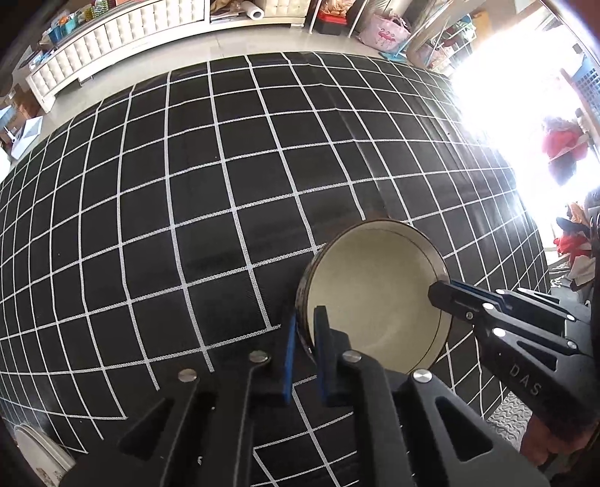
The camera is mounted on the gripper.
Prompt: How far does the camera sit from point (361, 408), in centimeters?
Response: approx. 5.4 cm

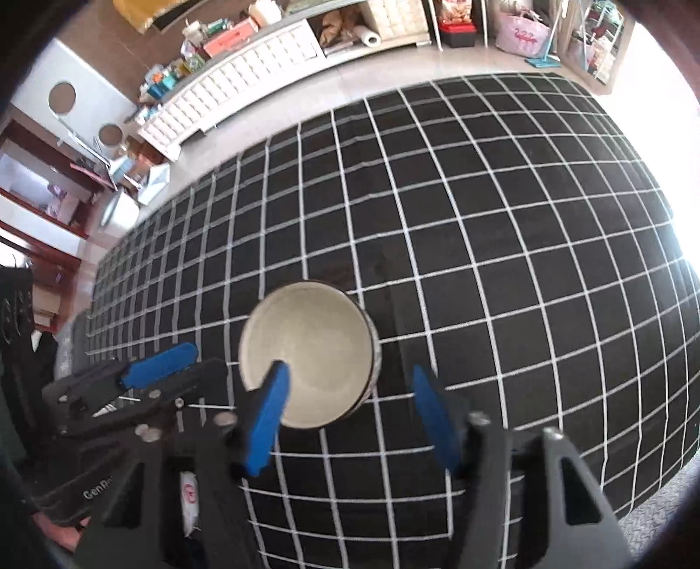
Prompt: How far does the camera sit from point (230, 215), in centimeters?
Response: approx. 31.5 cm

